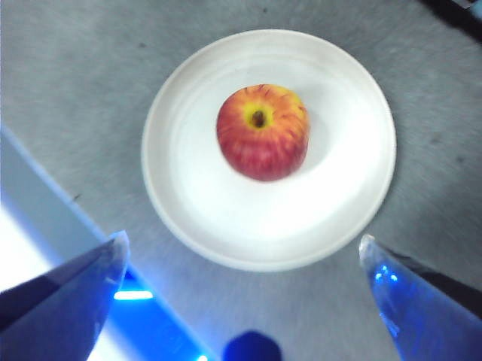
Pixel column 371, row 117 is 0.015 m above the tabletop.
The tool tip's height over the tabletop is 0.151 m.
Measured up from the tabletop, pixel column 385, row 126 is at 0.019 m.
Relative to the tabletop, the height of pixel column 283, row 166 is 0.053 m.
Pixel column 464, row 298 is 0.214 m above the tabletop.
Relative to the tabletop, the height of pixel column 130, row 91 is 0.000 m.
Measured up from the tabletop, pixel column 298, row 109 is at 0.067 m.
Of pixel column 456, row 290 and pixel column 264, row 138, pixel column 264, row 138 is lower.
